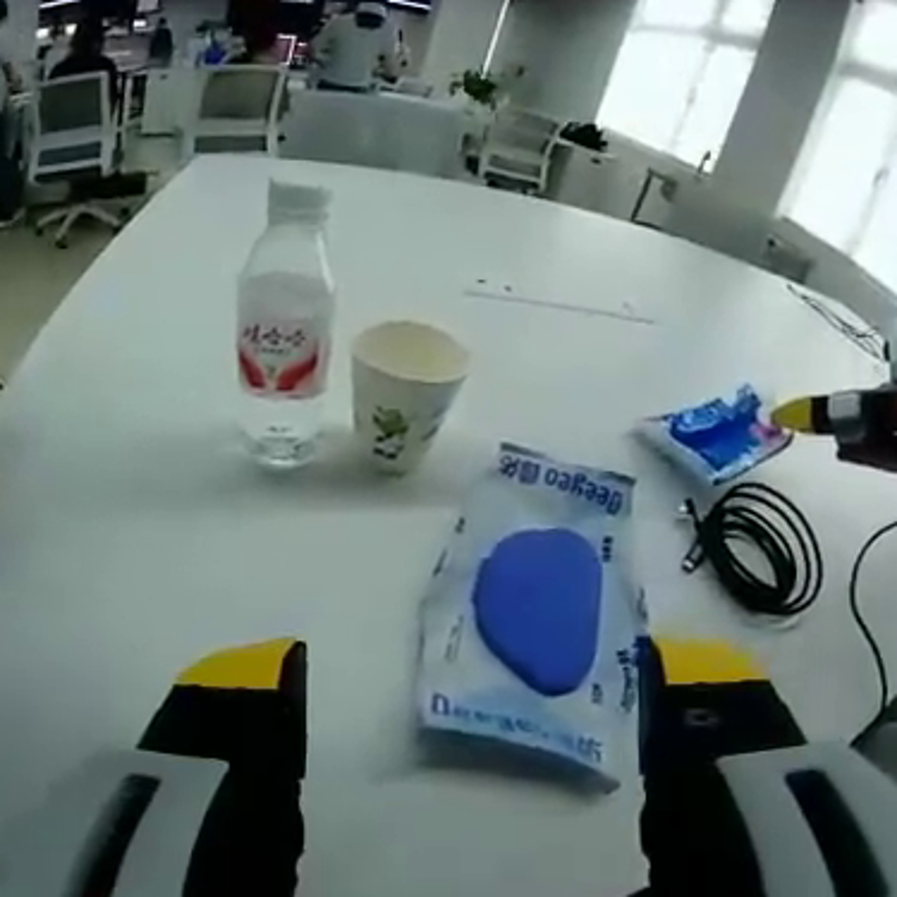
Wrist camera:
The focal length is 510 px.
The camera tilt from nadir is 49 degrees.
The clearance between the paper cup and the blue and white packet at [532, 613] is 3.3 centimeters.
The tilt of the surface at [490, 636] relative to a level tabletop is 1 degree.
